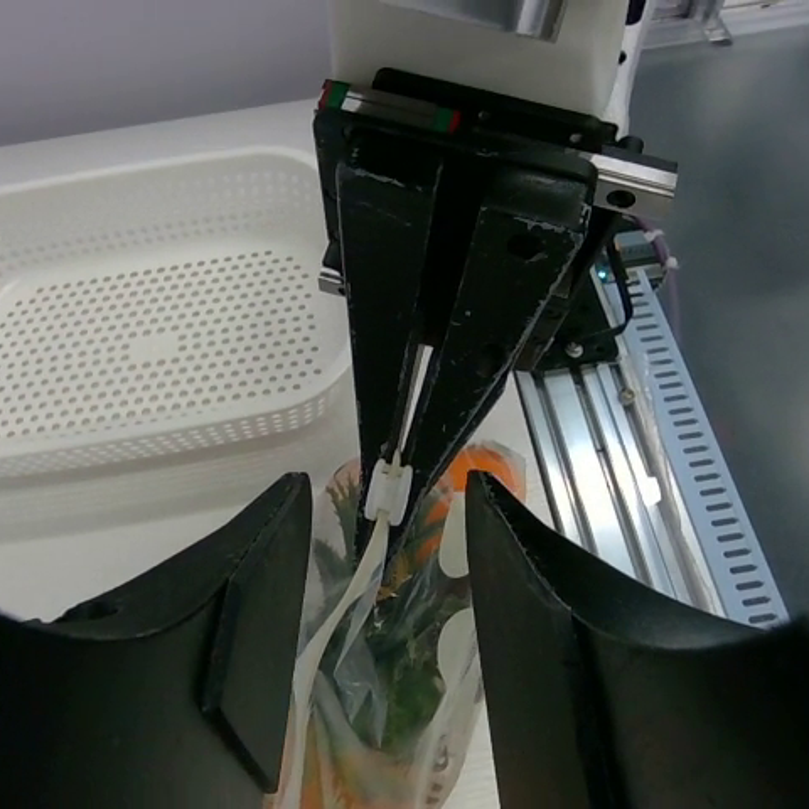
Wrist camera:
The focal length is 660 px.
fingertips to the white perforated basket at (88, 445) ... 0.323 m
